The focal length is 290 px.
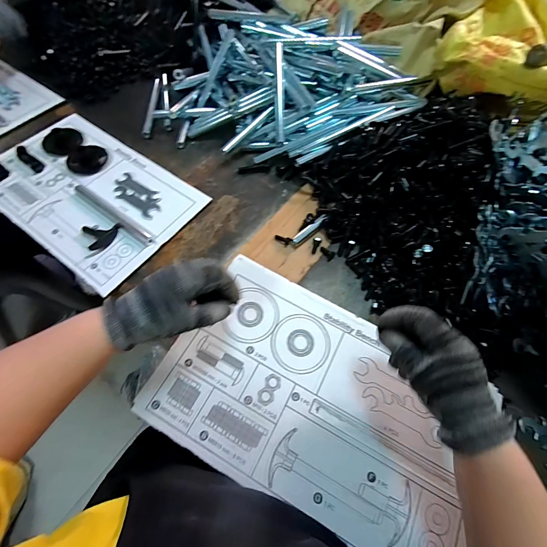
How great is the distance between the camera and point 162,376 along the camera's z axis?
340 mm

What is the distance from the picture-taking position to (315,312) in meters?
0.385

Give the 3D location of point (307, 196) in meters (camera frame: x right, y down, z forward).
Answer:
(0.060, -0.136, 0.513)

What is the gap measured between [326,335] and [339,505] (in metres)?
0.174

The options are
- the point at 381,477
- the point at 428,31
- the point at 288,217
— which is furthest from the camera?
the point at 428,31

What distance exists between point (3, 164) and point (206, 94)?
0.393 m

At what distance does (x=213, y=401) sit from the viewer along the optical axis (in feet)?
1.085

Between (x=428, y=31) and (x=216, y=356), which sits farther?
(x=428, y=31)

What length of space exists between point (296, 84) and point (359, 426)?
566 millimetres

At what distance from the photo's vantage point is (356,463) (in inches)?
12.25

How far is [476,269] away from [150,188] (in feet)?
1.692

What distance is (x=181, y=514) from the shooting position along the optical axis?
197 millimetres

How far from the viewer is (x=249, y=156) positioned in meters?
0.547

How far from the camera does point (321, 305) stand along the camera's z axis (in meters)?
0.391

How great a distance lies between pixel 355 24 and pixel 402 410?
2.255 ft

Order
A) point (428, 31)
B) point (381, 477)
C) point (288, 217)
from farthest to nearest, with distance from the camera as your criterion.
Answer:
point (428, 31)
point (288, 217)
point (381, 477)

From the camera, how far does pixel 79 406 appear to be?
1.039 metres

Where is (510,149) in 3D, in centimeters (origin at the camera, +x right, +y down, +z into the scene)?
(31.2, -16.3, 38.2)

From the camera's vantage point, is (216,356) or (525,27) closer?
(216,356)

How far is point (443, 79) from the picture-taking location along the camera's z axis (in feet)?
1.703

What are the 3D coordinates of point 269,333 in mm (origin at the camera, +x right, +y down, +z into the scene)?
(-5, 76, 370)

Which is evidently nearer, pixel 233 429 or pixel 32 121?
pixel 233 429

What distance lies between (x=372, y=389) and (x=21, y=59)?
1.001 meters
